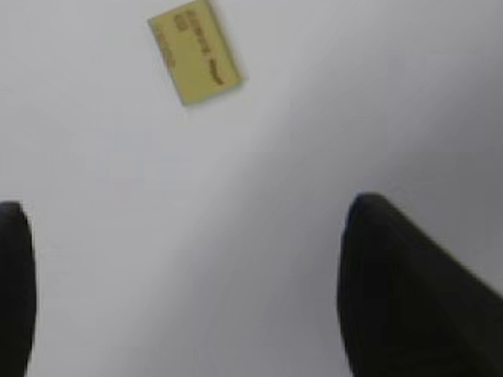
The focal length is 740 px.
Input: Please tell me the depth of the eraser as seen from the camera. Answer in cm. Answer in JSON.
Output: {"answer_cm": 24.0}
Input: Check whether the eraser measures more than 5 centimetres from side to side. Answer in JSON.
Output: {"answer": false}
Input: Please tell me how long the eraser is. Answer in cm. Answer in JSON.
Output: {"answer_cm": 3.1}
